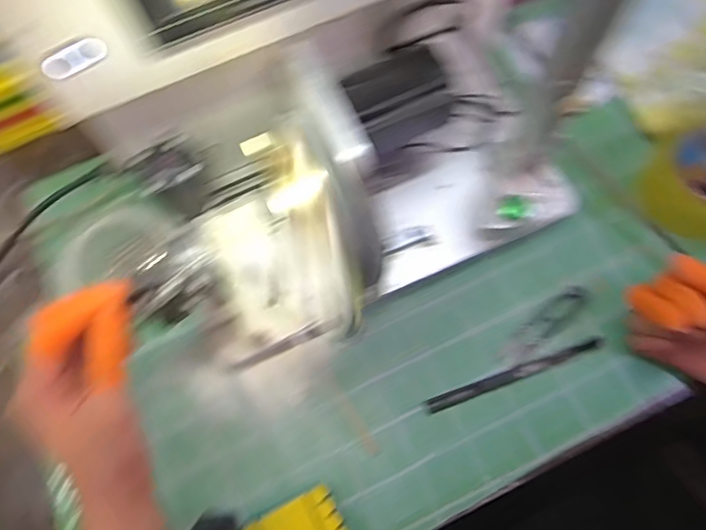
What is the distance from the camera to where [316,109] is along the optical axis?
0.304m

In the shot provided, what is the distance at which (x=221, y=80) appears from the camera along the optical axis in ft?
1.450

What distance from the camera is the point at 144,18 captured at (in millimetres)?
287

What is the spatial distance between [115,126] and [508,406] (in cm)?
39.0

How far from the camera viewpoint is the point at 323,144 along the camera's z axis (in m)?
0.297

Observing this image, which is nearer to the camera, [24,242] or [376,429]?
[376,429]

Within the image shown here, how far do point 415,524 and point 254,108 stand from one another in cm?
36.7

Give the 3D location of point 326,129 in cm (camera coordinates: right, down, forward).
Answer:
(-1.5, -7.6, 30.0)

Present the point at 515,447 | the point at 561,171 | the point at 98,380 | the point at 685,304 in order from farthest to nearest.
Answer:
the point at 561,171
the point at 515,447
the point at 685,304
the point at 98,380

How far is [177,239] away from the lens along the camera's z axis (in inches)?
18.26

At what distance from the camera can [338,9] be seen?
1.198 ft

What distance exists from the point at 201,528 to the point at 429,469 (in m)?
0.180

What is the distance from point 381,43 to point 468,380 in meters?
0.288

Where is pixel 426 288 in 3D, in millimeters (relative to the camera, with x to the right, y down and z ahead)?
(67, 21, 487)

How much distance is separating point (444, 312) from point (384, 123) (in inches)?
6.84

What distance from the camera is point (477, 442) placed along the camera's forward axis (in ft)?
1.443

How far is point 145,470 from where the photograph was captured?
372 mm

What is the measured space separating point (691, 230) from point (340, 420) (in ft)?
1.163

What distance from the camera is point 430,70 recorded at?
1.376ft

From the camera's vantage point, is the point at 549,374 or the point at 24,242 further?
the point at 24,242

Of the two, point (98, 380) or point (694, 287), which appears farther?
point (694, 287)

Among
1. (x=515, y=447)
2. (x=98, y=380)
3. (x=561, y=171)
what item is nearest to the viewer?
(x=98, y=380)

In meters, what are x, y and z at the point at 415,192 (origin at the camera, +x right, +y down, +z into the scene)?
(0.058, -0.067, 0.491)
